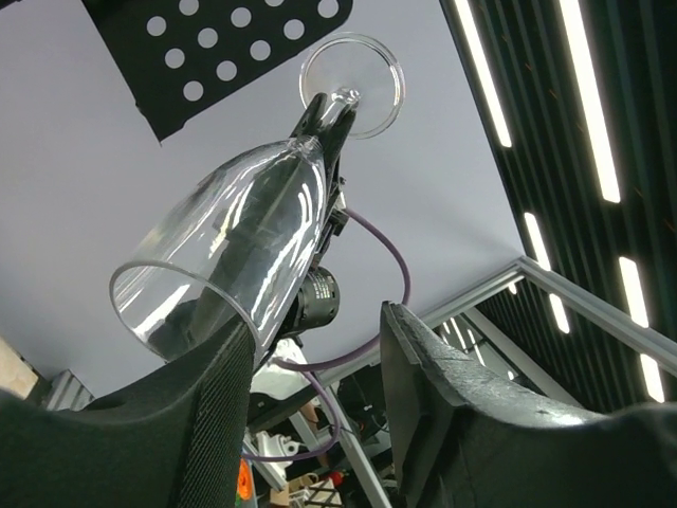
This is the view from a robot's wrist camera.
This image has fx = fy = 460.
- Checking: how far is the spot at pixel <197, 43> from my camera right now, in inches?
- 19.7 inches
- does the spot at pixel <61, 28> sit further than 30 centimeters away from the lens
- Yes
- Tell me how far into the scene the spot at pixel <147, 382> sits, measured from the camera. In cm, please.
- 8.4 centimeters
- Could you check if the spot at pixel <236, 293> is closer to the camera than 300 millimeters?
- Yes
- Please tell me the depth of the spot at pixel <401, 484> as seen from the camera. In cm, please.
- 11.3 centimeters
